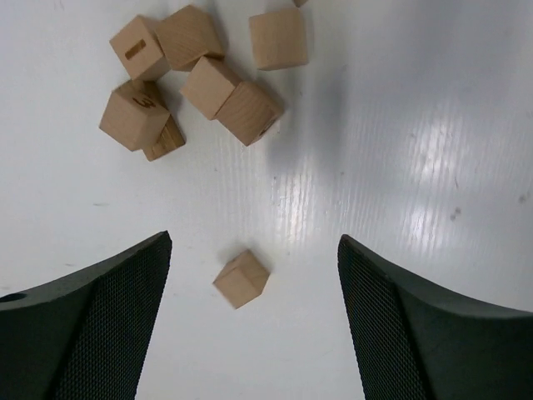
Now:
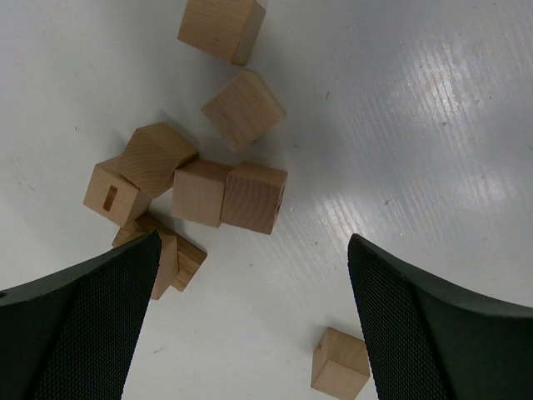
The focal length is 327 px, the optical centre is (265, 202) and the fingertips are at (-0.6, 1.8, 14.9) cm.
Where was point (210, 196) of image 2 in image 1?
[218, 91]
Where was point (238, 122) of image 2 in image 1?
[270, 45]
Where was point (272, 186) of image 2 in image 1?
[270, 109]
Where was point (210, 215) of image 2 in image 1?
[209, 107]
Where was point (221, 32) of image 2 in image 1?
out of view
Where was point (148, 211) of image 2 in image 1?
[157, 81]
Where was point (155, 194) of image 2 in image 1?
[175, 67]
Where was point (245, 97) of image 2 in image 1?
[286, 28]
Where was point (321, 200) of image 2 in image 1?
[298, 145]
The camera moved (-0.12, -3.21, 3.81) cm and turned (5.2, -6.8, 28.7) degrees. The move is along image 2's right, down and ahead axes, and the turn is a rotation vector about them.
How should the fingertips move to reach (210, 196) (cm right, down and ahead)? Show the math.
Same point in image 1: (218, 91)
Lens distortion: small
Corrected for the turn = (218, 91) rotated by (-5.2, 6.8, -28.7) degrees = (218, 149)
Parallax in y = 149 − 196 = -47 px
Pixels from centre = 149 − 202 = -53 px
Depth = (focal length × move down − pixels from centre × move ahead) / parallax = (327 × (-3.21) − (-53) × 3.81) / (-47) = (-1049.67 − (-201.93)) / (-47) = -847.74 / (-47) = 18.0 cm
Right of the camera = (x − centre x) × depth / focal length = (210 − 265) × 18.0 / 327 = -3.0 cm
Down from the camera = (y − centre y) × depth / focal length = (196 − 202) × 18.0 / 327 = -0.3 cm
Offset = (right, down, depth) − fingertips = (-3.0, -0.3, 18.0) − (-0.6, 1.8, 14.9) = (-2.4, -2.1, 3.1) cm
Between the fingers? no
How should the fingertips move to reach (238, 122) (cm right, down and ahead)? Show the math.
Same point in image 1: (270, 45)
Lens distortion: small
Corrected for the turn = (270, 45) rotated by (-5.2, 6.8, -28.7) degrees = (240, 86)
Parallax in y = 86 − 122 = -36 px
Pixels from centre = 86 − 202 = -116 px
Depth = (focal length × move down − pixels from centre × move ahead) / parallax = (327 × (-3.21) − (-116) × 3.81) / (-36) = (-1049.67 − (-441.96)) / (-36) = -607.71 / (-36) = 16.9 cm
Right of the camera = (x − centre x) × depth / focal length = (238 − 265) × 16.9 / 327 = -1.4 cm
Down from the camera = (y − centre y) × depth / focal length = (122 − 202) × 16.9 / 327 = -4.1 cm
Offset = (right, down, depth) − fingertips = (-1.4, -4.1, 16.9) − (-0.6, 1.8, 14.9) = (-0.8, -5.9, 2.0) cm
Between the fingers? no
